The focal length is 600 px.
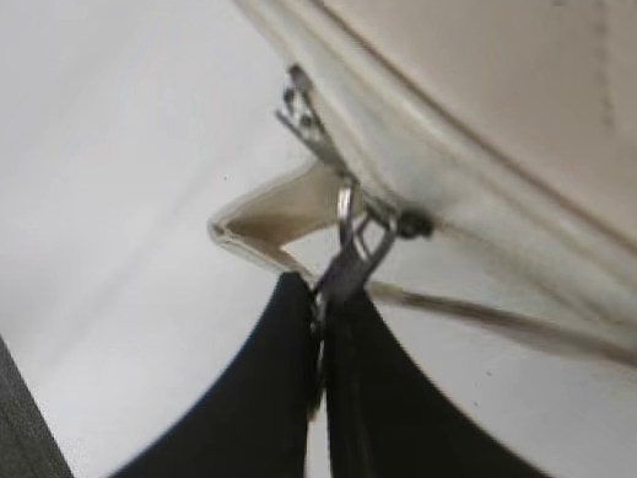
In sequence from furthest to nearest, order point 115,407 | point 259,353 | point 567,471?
1. point 115,407
2. point 567,471
3. point 259,353

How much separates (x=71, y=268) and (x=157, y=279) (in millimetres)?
36

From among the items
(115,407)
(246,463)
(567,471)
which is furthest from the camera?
(115,407)

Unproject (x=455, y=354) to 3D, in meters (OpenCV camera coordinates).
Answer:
(0.034, 0.028, 0.150)

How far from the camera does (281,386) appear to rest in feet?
0.268

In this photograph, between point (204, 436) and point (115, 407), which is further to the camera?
point (115, 407)

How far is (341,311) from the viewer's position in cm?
10.2

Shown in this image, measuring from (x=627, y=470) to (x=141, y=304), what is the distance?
136mm

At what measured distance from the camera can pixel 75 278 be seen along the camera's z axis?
20.2 cm

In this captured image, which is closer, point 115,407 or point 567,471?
point 567,471

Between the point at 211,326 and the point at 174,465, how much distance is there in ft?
0.373

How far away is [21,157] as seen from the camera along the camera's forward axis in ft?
0.735

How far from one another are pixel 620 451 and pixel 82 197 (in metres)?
0.174

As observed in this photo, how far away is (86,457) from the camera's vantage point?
18.6 cm

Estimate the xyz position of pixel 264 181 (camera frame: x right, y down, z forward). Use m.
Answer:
(-0.016, -0.017, 0.181)

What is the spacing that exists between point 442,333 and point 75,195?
133 millimetres

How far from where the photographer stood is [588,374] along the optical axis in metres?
0.138

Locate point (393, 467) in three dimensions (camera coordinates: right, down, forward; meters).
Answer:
(0.008, 0.023, 0.063)

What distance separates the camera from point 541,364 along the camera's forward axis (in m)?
0.142

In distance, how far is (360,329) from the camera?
9.6cm

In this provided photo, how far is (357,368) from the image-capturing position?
0.282 feet

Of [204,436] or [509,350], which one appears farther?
[509,350]

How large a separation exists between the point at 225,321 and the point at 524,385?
0.083 m
